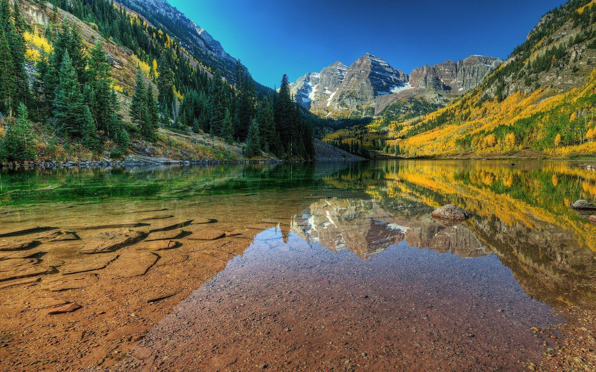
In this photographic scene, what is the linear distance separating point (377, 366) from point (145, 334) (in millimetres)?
3353

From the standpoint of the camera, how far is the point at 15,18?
5784 centimetres

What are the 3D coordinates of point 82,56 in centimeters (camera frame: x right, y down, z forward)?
(-5250, -3153, 6053)

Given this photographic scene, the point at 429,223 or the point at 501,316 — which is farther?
the point at 429,223

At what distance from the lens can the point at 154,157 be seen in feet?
186

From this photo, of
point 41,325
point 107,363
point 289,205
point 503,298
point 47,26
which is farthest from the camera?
point 47,26

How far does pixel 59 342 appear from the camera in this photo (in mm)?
3494

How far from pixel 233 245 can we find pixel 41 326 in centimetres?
442

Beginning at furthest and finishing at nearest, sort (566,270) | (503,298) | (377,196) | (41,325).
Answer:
(377,196), (566,270), (503,298), (41,325)

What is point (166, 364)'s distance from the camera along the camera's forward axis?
10.3 ft

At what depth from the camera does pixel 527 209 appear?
501 inches

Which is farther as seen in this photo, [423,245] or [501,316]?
[423,245]

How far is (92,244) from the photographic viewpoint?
746cm

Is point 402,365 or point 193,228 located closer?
point 402,365

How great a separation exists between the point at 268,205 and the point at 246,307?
31.4ft

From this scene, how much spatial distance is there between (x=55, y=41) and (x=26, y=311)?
246 feet

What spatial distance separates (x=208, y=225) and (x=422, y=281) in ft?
25.4

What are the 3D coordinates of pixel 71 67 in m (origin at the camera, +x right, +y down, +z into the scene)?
(-44.21, -23.22, 48.53)

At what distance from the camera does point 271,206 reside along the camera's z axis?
13820 mm

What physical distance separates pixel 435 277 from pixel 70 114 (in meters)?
60.9

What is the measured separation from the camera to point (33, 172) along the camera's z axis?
30.7 metres

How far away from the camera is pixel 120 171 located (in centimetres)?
3559

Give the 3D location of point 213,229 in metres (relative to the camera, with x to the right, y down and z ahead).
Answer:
(-3.18, 1.65, 9.30)
